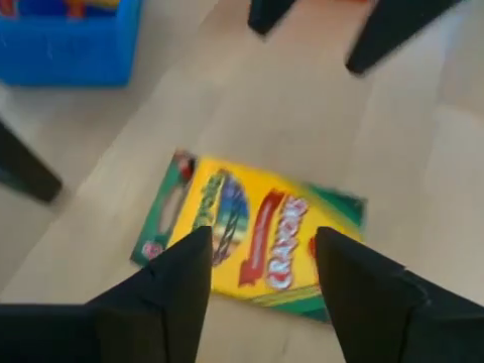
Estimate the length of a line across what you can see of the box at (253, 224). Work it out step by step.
Physical size ≈ 7.3 cm
Edges: (232, 297), (268, 173)
Size in the image = √((268 - 232)² + (297 - 173)²) = 129 px
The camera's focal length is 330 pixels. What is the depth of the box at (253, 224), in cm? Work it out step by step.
Distance = focal length · physical size / size in the image = 330 · 7.3 / 129 = 18.7 cm
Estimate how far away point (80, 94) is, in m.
0.223
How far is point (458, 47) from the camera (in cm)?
26.4
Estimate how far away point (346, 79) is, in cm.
24.2
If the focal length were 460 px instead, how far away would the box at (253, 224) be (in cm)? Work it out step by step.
Distance = focal length · physical size / size in the image = 460 · 7.3 / 129 = 26.0 cm
